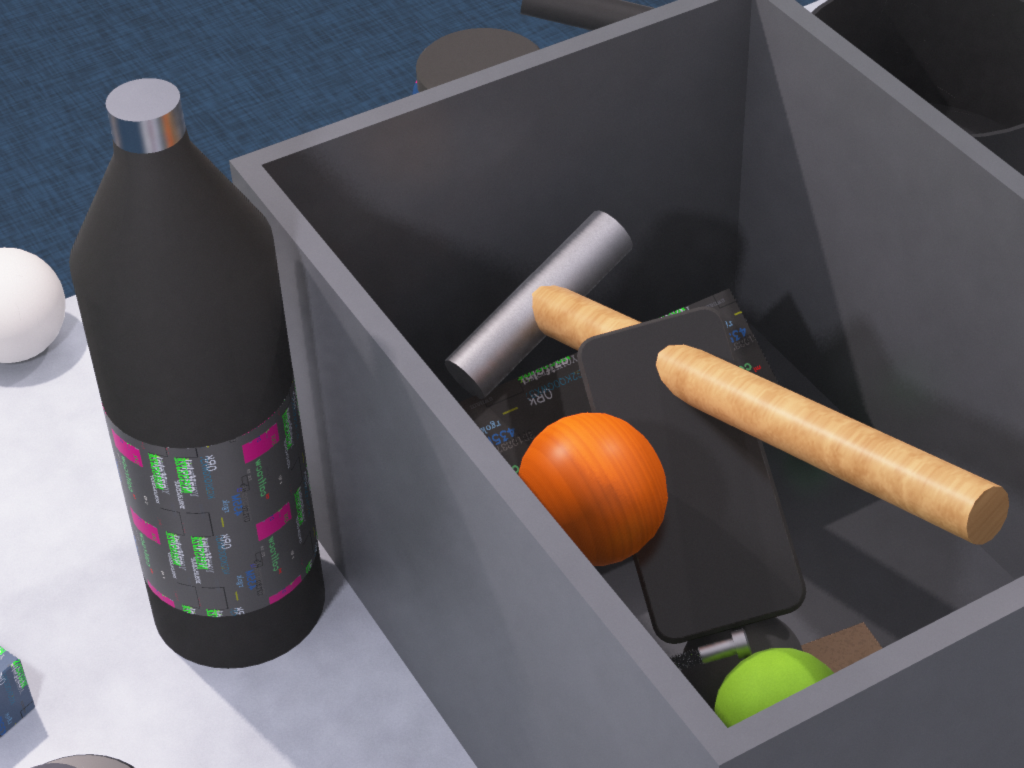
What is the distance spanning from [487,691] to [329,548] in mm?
184

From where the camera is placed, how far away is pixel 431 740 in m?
0.95

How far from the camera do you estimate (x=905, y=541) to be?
1.03m

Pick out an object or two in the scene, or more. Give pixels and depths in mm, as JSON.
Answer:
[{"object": "bottle", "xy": [198, 390], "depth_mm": 855}, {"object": "hammer", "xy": [722, 390], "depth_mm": 874}]

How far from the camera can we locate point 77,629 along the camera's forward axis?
39.56 inches

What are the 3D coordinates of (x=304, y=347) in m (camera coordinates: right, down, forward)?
(-0.097, -0.017, 0.928)

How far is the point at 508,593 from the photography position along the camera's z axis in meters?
0.80

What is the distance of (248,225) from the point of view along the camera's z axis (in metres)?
0.84

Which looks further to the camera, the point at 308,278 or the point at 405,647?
the point at 405,647

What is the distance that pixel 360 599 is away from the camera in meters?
1.01

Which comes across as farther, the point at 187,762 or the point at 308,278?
the point at 187,762

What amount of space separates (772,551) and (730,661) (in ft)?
0.17

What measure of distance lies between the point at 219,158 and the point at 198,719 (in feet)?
4.90

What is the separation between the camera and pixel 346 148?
0.94 metres

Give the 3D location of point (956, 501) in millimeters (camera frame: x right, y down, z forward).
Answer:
(174, 46, 775)

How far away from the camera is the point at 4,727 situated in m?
0.95

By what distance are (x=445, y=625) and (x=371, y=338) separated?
145mm

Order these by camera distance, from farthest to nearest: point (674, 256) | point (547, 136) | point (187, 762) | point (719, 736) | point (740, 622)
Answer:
point (674, 256)
point (547, 136)
point (187, 762)
point (740, 622)
point (719, 736)
